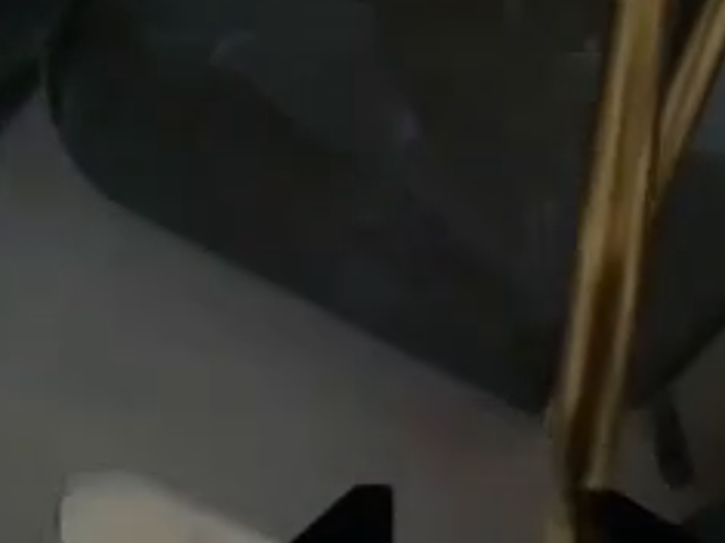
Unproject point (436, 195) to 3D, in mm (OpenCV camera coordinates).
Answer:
(13, -12, 172)

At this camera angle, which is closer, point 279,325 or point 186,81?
point 186,81

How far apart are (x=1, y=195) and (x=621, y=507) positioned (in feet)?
0.411

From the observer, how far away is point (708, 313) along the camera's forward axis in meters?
0.179

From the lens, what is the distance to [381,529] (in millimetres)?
94

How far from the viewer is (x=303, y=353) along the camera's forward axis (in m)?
0.190

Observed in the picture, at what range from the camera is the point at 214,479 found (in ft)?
0.685

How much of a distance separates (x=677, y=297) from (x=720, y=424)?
3.2 centimetres

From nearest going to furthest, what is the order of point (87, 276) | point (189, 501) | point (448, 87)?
point (448, 87) < point (87, 276) < point (189, 501)

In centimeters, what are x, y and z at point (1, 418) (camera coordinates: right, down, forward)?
(-7.3, 3.0, 20.4)

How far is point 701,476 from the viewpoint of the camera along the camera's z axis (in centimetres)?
19.9

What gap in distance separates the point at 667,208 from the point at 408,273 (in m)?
0.046

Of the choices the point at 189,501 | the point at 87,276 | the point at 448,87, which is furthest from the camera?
the point at 189,501

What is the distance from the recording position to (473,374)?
0.622ft

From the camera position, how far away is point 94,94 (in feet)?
0.548

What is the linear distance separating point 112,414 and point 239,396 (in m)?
0.027

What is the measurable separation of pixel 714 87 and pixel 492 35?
0.036 m

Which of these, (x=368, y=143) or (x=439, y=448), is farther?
(x=439, y=448)

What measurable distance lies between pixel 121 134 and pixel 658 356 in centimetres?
10.4

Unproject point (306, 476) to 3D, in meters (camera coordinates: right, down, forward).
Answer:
(-0.011, 0.043, 0.206)

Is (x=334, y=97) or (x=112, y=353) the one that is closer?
(x=334, y=97)

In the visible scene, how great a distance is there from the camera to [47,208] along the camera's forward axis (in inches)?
7.03

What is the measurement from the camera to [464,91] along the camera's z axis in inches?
6.38
